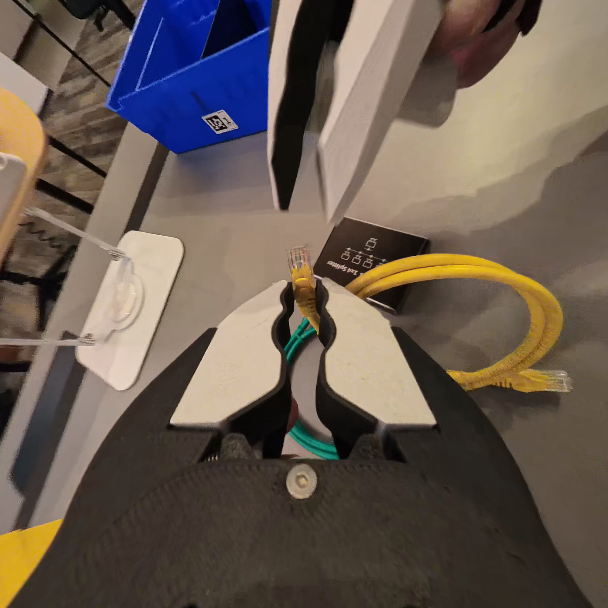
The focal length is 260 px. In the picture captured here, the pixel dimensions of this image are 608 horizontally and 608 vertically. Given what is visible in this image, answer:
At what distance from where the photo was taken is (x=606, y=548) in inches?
5.64

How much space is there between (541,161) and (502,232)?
6.5 cm

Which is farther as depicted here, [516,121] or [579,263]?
[516,121]

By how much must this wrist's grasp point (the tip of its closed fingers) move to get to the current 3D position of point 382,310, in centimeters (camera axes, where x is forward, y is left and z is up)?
(8.4, -6.9, -1.7)

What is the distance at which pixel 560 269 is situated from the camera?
0.181 meters

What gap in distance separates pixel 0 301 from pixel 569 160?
12.541ft

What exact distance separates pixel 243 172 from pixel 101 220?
1.115 ft

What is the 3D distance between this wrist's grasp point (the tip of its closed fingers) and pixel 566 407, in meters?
0.186

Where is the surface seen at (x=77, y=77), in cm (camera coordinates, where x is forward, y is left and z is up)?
(307.1, 273.2, 273.2)

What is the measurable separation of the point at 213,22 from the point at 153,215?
268 millimetres

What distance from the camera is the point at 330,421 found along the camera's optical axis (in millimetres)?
73

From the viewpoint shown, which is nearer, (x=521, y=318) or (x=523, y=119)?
(x=521, y=318)

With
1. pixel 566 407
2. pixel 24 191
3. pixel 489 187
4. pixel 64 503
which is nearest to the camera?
pixel 566 407

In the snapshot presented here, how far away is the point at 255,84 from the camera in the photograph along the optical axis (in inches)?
11.04

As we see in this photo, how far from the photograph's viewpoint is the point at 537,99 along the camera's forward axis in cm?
21.4

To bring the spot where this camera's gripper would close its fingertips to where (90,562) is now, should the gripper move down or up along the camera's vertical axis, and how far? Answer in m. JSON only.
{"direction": "down", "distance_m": 0.051}

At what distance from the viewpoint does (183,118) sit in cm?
34.9

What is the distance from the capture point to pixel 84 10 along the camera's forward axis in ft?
5.836

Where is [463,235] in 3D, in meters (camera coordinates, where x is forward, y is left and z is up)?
(0.214, -0.134, 0.058)

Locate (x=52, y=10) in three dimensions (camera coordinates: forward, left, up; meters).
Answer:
(4.157, 4.106, 4.776)

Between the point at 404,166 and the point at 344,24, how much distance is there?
16.2 centimetres

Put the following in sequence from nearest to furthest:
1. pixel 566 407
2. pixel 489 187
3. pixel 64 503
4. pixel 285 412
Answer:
1. pixel 285 412
2. pixel 566 407
3. pixel 489 187
4. pixel 64 503

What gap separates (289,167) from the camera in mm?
124

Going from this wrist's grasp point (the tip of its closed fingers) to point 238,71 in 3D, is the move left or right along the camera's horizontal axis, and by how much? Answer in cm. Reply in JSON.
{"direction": "left", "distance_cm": 6.9}

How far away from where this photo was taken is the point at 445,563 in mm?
40

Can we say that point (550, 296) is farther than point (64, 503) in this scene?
No

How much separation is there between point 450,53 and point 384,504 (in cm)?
14.6
